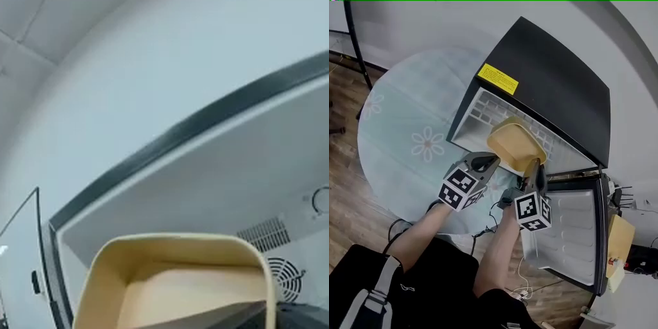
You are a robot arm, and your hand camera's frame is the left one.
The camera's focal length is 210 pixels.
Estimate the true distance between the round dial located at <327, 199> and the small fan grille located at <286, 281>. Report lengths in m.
about 0.144m
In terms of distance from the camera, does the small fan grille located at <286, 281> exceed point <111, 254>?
yes
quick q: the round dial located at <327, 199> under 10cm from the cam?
no
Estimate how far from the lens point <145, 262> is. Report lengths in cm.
about 18.0cm
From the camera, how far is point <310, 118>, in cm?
about 12.9cm
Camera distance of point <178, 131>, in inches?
about 6.9in
